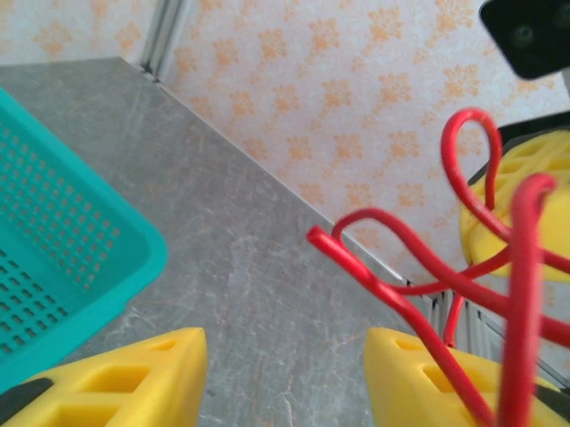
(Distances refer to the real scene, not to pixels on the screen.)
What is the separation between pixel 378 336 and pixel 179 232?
1.212ft

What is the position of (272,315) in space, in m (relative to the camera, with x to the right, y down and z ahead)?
(-0.010, 0.119, 0.411)

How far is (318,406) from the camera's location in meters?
0.362

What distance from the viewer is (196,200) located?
477mm

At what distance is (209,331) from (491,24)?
33.2 cm

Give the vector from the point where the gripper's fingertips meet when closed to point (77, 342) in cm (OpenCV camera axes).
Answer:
(-11.6, 3.7, 10.2)

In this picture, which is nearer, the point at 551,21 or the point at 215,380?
the point at 551,21

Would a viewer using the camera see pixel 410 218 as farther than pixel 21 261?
Yes

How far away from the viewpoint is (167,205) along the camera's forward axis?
444 mm

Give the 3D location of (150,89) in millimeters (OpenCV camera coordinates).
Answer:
(-226, -217, 603)

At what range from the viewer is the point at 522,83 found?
49.0 centimetres

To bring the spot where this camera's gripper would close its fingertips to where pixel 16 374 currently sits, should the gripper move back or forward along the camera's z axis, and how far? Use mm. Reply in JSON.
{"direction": "forward", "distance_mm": 78}

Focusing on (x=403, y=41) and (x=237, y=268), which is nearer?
(x=237, y=268)

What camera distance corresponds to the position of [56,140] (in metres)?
0.282

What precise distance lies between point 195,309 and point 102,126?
29.3cm

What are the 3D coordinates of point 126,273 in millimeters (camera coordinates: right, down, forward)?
(-122, 47, 276)

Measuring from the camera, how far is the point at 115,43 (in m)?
0.600

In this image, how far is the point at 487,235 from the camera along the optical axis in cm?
11.6

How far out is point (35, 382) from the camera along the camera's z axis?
0.211 feet

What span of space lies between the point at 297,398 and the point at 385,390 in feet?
1.039

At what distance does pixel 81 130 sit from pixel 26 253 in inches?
8.23

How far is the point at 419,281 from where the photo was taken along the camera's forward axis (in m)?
0.676

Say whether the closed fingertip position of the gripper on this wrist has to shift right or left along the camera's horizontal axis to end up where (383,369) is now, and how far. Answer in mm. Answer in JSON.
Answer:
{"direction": "right", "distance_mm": 22}

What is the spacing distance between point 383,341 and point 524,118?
566mm

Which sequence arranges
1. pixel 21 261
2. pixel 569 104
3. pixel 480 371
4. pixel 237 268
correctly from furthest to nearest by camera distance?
pixel 569 104, pixel 237 268, pixel 21 261, pixel 480 371

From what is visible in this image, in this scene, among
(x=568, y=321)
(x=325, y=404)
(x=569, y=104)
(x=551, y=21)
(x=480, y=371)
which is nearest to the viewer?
(x=480, y=371)

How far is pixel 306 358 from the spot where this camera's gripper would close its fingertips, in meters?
0.329
